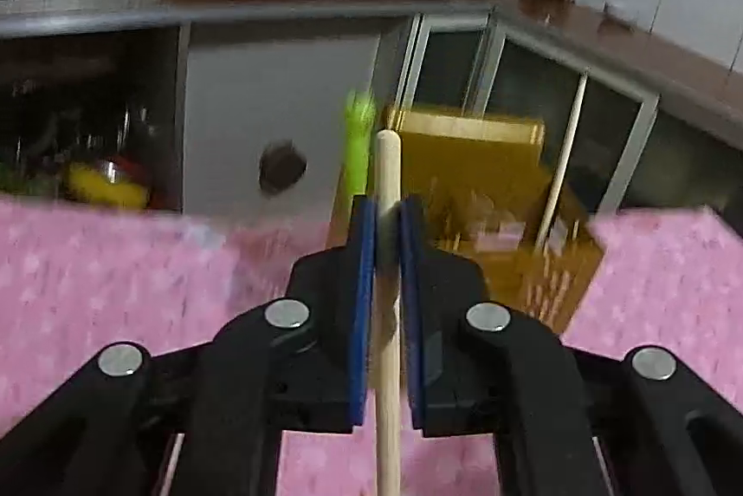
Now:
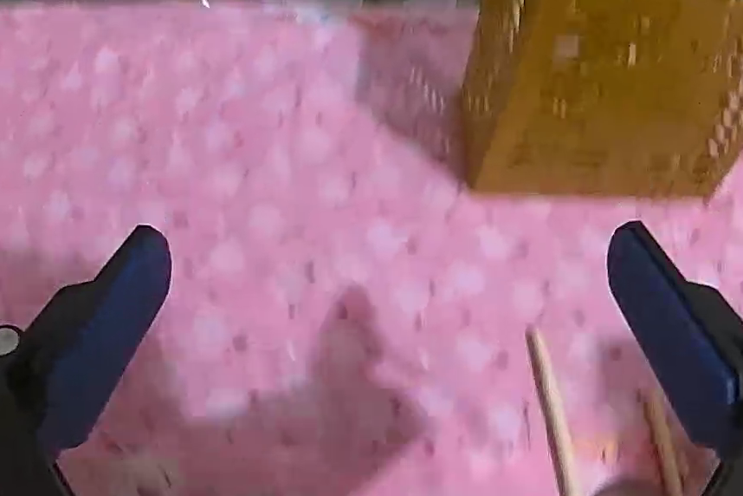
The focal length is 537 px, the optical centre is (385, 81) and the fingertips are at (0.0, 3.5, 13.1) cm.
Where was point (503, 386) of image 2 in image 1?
out of view
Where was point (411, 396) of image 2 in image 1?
out of view
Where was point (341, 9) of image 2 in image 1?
[223, 228]
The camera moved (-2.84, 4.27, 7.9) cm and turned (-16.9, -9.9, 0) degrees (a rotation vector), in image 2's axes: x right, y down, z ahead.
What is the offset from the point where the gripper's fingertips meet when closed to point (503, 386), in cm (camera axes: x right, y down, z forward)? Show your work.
In image 1: out of view, so can't triangulate
Depth by eye: about 18.3 cm
Right of the camera: about 4.6 cm
Down from the camera: about 12.0 cm
From the fingertips = (right, down, depth) - fingertips = (4.6, 12.0, 18.3) - (0.0, 3.5, 13.1) = (4.6, 8.5, 5.2) cm
Would the fingertips close on that exact spot? no
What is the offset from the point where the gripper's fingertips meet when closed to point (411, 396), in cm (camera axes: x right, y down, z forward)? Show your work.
In image 1: out of view, so can't triangulate
Depth by eye: about 17.7 cm
Right of the camera: about 1.0 cm
Down from the camera: about 11.9 cm
From the fingertips = (right, down, depth) - fingertips = (1.0, 11.9, 17.7) - (0.0, 3.5, 13.1) = (1.0, 8.4, 4.6) cm
Would the fingertips close on that exact spot? no
